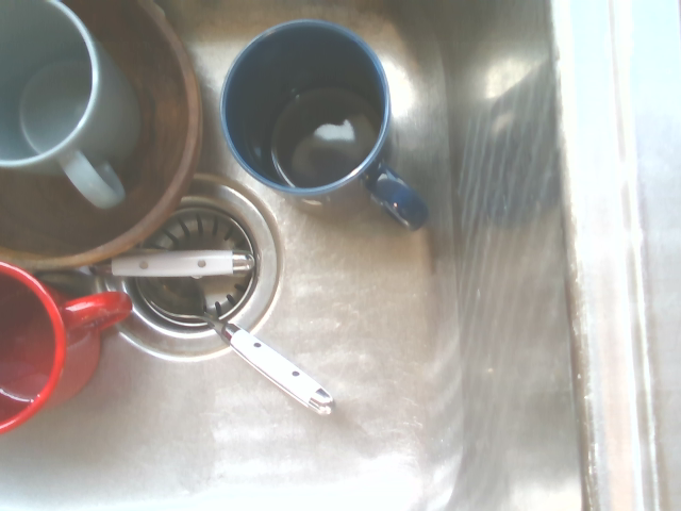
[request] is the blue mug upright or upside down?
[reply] upright
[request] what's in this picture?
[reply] a metal sink holding a few mugs, a wooden bowl and some white-handled cutlery around the drain.
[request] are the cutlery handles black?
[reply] no, they're white
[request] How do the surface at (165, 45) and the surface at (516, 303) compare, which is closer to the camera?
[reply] surface at (516, 303)
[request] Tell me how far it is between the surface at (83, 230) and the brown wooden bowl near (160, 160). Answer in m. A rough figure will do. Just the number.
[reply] 0.07
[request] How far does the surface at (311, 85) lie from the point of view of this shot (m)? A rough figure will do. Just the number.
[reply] 0.41
